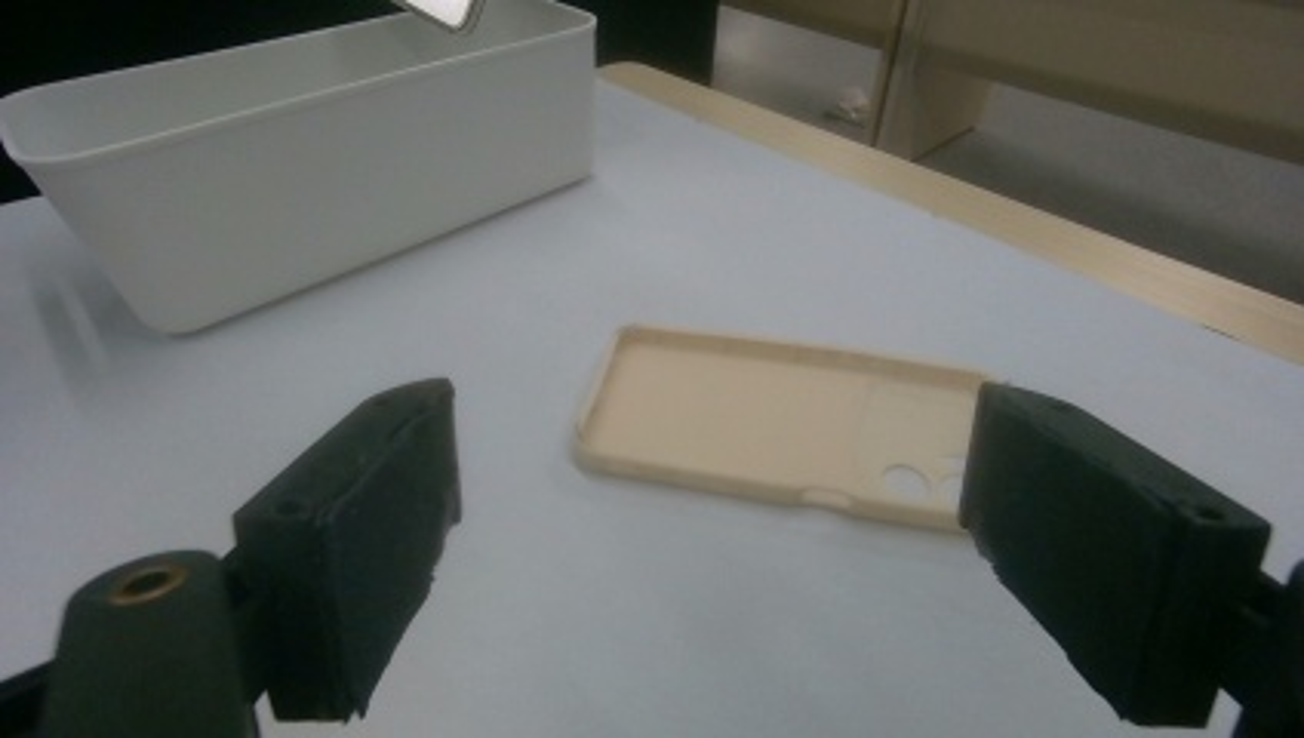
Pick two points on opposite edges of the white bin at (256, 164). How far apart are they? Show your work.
Physical size ≈ 25.6 cm
Opposite edges: (65, 218), (592, 112)
Apparent size = √((592 − 65)² + (218 − 112)²) = 538 px
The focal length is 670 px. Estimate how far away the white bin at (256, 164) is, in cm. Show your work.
Depth = focal length × physical size ÷ apparent size = 670 × 25.6 ÷ 538 = 31.9 cm
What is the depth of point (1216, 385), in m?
0.290
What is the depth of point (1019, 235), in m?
0.422
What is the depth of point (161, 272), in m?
0.291
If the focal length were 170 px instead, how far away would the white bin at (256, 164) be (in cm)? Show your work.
Depth = focal length × physical size ÷ apparent size = 170 × 25.6 ÷ 538 = 8.1 cm
